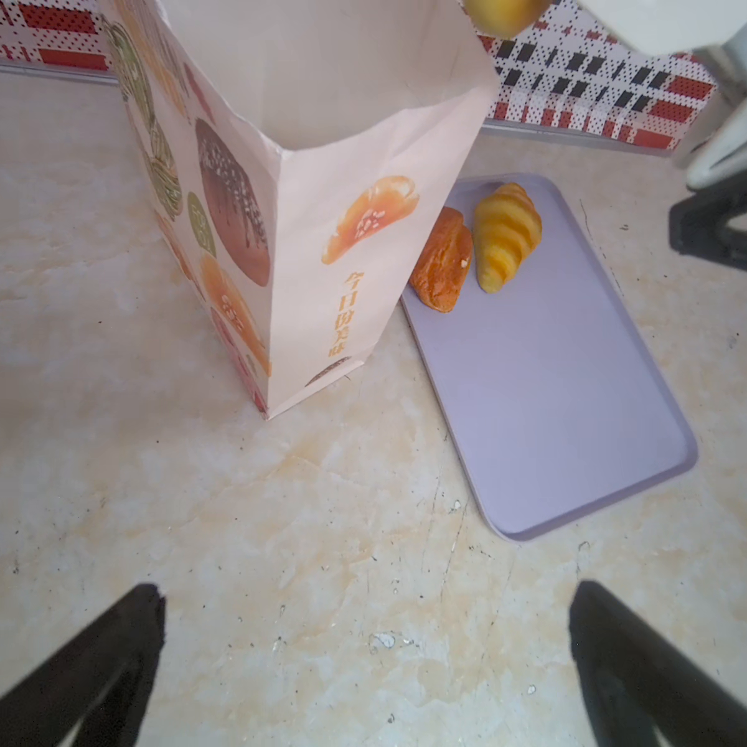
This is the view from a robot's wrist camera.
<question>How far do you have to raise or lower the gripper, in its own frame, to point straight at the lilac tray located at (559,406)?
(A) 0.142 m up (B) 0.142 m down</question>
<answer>B</answer>
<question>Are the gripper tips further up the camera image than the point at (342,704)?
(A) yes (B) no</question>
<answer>A</answer>
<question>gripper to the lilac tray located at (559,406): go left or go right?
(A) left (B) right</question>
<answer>B</answer>
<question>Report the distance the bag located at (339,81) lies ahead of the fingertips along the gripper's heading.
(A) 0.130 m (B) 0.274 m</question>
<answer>B</answer>
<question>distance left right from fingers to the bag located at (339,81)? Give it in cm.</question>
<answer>1.5 cm to the left.</answer>
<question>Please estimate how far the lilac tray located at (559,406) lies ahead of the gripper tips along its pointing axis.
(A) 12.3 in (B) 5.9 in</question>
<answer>A</answer>
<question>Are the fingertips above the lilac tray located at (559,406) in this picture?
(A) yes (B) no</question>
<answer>B</answer>
